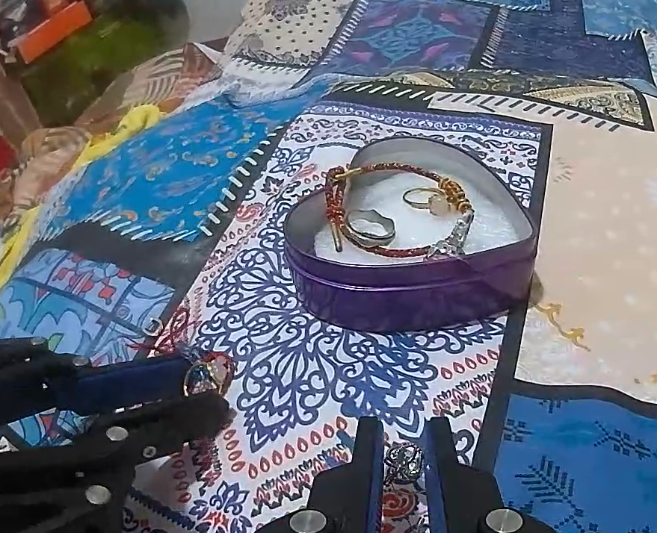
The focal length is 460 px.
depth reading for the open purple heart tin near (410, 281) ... 0.162 m
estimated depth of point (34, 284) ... 0.255 m
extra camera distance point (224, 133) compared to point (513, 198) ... 0.185 m
